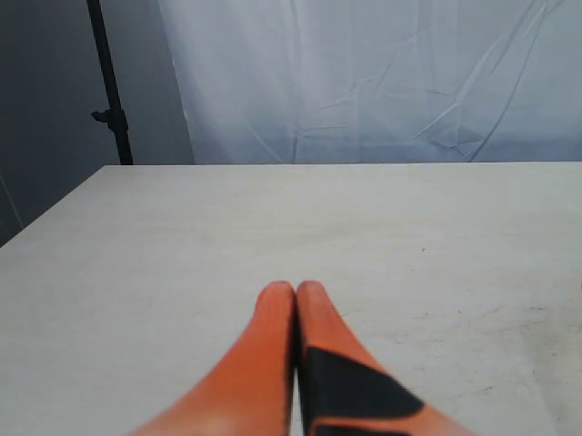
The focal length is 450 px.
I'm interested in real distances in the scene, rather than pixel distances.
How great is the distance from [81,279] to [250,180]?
0.276m

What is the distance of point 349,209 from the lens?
0.572 meters

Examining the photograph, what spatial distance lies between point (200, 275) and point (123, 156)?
0.405 m

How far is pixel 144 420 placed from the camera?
0.320m

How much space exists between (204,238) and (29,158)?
0.715 meters

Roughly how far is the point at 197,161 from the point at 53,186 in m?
0.476

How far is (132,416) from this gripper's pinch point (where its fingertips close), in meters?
0.265

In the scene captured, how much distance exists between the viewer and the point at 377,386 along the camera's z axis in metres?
0.071

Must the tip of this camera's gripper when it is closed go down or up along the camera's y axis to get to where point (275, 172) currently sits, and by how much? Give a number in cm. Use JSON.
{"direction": "up", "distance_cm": 7.1}

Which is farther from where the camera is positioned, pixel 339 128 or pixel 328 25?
pixel 339 128

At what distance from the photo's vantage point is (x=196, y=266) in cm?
48.0

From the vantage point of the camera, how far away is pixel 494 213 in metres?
0.540

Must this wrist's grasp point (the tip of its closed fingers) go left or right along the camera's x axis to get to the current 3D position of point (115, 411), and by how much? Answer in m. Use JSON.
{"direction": "left", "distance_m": 0.128}

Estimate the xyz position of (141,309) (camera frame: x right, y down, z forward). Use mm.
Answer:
(-140, 106, 426)

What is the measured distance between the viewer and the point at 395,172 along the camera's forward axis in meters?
0.664

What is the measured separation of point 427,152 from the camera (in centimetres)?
74.2

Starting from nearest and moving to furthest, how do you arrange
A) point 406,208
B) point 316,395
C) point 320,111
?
1. point 316,395
2. point 406,208
3. point 320,111

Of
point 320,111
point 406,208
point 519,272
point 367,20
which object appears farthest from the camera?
point 320,111

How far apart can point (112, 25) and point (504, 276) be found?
64.2cm

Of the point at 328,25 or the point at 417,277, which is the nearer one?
the point at 417,277

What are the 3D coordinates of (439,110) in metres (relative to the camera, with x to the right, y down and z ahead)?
(0.236, -0.137, 0.710)

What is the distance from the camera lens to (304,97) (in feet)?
2.358

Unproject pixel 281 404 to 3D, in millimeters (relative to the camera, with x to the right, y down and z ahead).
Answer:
(-1, 30, 66)

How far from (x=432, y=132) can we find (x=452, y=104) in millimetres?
52

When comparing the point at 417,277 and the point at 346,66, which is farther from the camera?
the point at 346,66

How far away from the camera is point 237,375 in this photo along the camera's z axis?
7.4 centimetres

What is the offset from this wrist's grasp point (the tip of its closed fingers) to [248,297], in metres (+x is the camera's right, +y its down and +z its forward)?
(-0.041, 0.064, 0.310)
